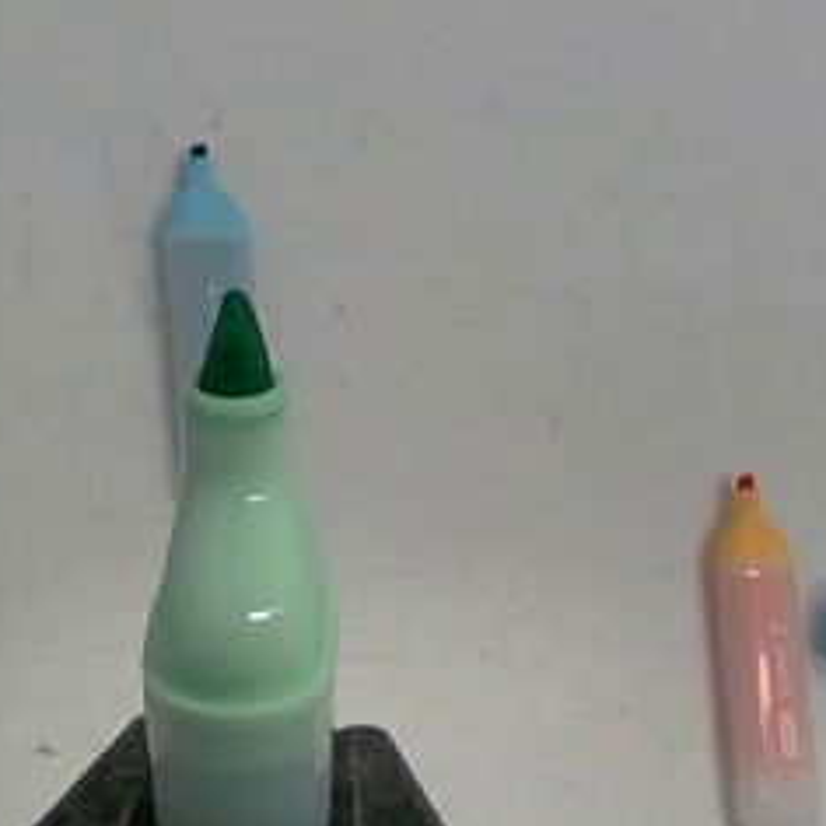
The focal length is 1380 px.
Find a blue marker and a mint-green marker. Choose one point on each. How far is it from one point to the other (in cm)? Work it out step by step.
Blue marker: pixel (204, 225), depth ~ 36.8 cm
Mint-green marker: pixel (243, 638), depth ~ 9.8 cm
Difference in the image plane ~ 10.5 cm
Depth difference = 36.8 - 9.8 = 27.0 cm
Straight-line distance = sqrt(difference in the image plane**2 + depth difference**2) = sqrt(10.5**2 + 27.0**2) = 29.0 cm
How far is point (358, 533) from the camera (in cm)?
37.2
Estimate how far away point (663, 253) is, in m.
0.42
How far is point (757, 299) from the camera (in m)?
0.42
